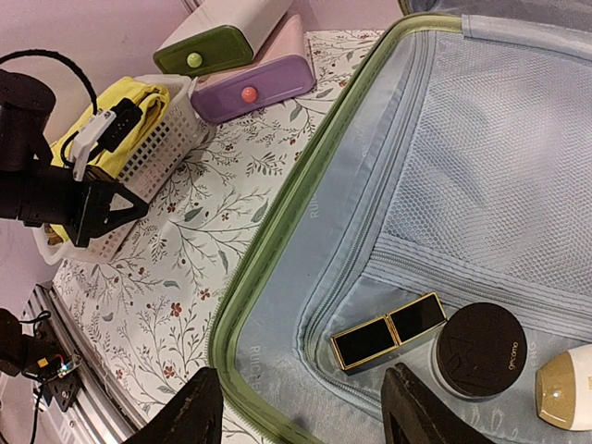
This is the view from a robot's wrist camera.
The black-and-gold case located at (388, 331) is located 10.6 centimeters from the end effector's fingertips.
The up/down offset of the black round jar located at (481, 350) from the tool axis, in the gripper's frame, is 5.4 centimeters down.
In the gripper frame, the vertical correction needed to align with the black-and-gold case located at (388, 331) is 5.3 centimeters down.
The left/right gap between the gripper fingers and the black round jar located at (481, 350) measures 11.2 centimeters to the right.
